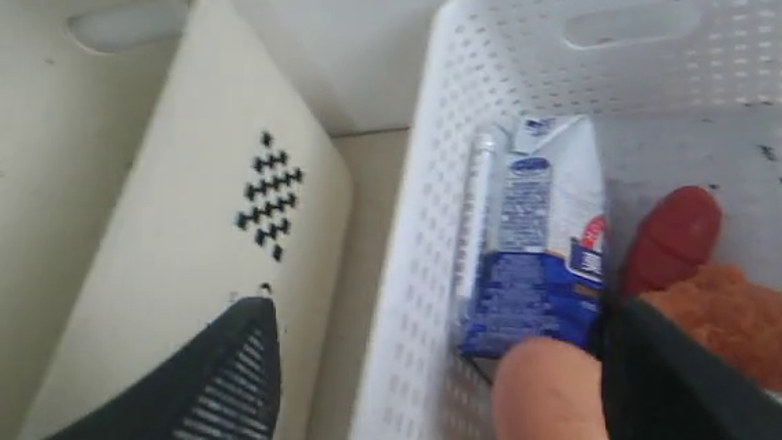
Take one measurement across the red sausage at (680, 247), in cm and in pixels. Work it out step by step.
True size ≈ 2.8 cm
Opposite edges: (637, 229), (709, 259)
Size in the image = √((709 - 637)² + (259 - 229)²) = 78 px
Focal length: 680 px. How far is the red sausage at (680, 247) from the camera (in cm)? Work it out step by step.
Depth = focal length × true size / size in the image = 680 × 2.8 / 78 = 24.4 cm
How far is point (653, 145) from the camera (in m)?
0.308
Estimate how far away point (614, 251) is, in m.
0.281
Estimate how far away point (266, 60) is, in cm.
29.9
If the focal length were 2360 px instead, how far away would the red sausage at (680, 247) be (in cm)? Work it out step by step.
Depth = focal length × true size / size in the image = 2360 × 2.8 / 78 = 84.7 cm
